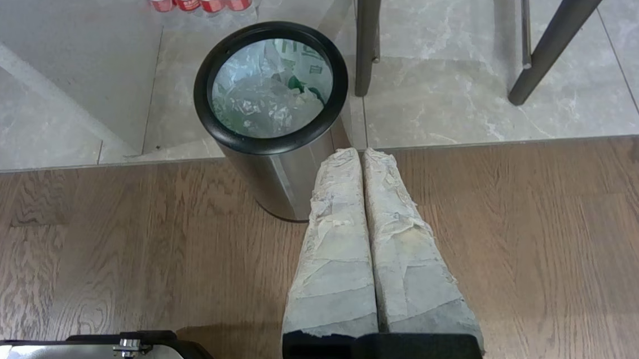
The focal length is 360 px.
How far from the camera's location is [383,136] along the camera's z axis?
31.68 inches

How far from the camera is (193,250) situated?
0.739 meters

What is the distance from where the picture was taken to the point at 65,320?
2.321 feet

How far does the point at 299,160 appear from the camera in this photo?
1.607 ft

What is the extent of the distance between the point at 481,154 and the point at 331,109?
1.478ft

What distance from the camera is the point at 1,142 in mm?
862

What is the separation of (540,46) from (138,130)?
83.0cm

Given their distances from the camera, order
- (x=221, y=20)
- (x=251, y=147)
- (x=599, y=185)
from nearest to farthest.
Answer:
(x=251, y=147), (x=599, y=185), (x=221, y=20)

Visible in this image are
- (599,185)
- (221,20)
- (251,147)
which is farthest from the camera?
(221,20)

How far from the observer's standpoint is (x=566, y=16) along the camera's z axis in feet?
1.889

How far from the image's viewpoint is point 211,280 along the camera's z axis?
715 mm

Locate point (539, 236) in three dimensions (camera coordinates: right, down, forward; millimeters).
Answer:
(435, 113, 705)

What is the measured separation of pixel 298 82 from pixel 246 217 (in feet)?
1.051

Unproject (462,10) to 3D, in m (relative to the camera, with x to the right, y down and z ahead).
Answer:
(0.366, -0.432, 0.920)

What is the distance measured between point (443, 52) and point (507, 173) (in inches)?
13.10

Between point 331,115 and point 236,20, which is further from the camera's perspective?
point 236,20

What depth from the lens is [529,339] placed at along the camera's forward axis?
2.104ft

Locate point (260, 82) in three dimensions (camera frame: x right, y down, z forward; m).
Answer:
(-0.090, -0.147, 0.556)

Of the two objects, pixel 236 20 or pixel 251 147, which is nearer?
pixel 251 147

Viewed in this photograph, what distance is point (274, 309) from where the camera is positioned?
2.256ft

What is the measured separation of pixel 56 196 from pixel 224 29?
1.809 ft

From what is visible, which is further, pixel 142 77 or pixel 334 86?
pixel 142 77

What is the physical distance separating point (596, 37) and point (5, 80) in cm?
147.5
